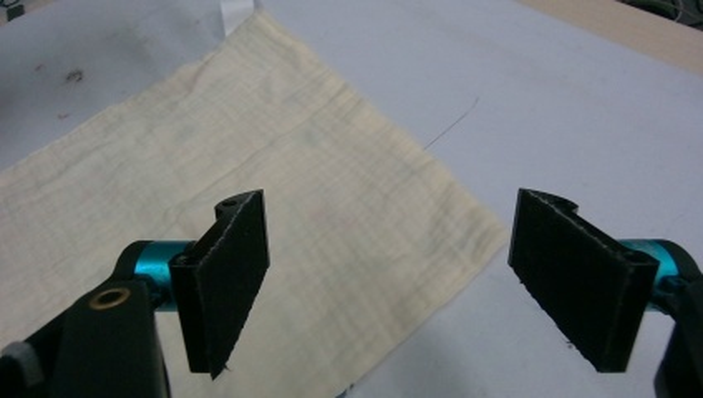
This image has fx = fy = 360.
Question: Which of these is closer to the viewer: the spot at pixel x=208, y=72 or the spot at pixel x=662, y=266?
Answer: I'd say the spot at pixel x=662, y=266.

Question: The spot at pixel x=624, y=242 vs the spot at pixel x=423, y=120, which is nearer the lens?
Answer: That's the spot at pixel x=624, y=242.

Question: For this image, determine the depth of the spot at pixel x=413, y=47.
Answer: Depth: 29 cm.

Question: Say the depth of the spot at pixel x=632, y=332.
Answer: I'd say 7 cm.

Question: What's the range from the camera to the spot at pixel x=398, y=60?
Answer: Around 29 cm.

Question: What's the straight distance from the spot at pixel x=398, y=60 over to the spot at pixel x=413, y=47?
Answer: That's roughly 2 cm.

